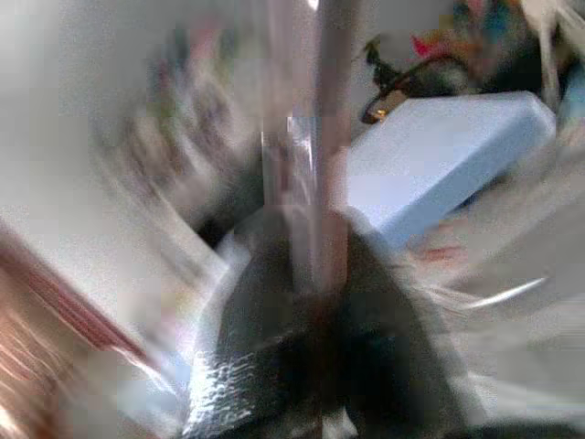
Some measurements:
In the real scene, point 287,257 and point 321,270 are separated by 0.007 m, point to point.
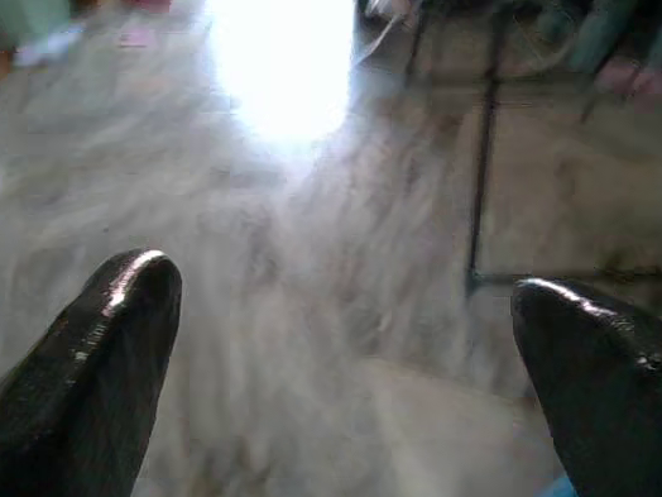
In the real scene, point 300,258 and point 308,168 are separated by 0.309 m, point to point.
